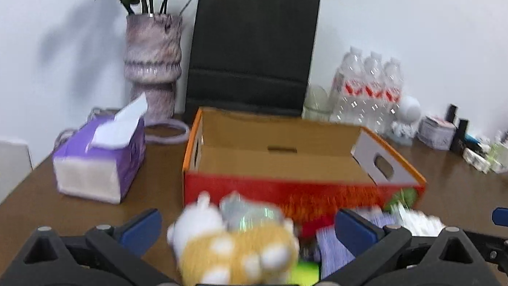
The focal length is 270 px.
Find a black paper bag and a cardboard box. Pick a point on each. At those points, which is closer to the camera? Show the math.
Black paper bag: pixel (251, 50), depth ≈ 54.1 cm
Cardboard box: pixel (312, 169), depth ≈ 48.2 cm
Compare the depths: 48.2 < 54.1
Closer to the camera: cardboard box
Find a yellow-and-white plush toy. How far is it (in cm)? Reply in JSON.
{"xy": [211, 255], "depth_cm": 20.0}
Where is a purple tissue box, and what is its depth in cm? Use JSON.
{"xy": [102, 174], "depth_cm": 30.1}
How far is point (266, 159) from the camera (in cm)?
49.5
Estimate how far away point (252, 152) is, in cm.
51.3
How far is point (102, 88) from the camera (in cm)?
65.3
